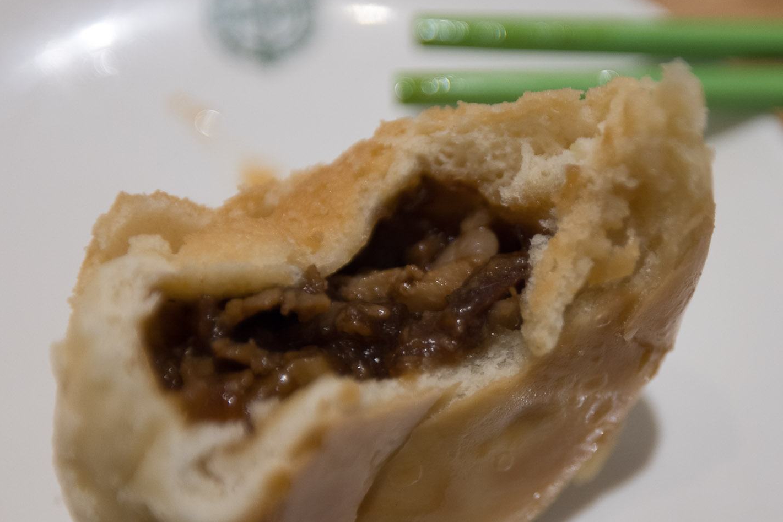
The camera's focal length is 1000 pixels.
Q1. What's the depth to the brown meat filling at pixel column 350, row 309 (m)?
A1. 0.100 m

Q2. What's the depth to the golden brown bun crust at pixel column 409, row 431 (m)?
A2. 0.103 m

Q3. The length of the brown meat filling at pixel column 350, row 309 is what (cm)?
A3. 4.0 cm

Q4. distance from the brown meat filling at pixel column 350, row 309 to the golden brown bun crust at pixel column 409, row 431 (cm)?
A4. 1.4 cm

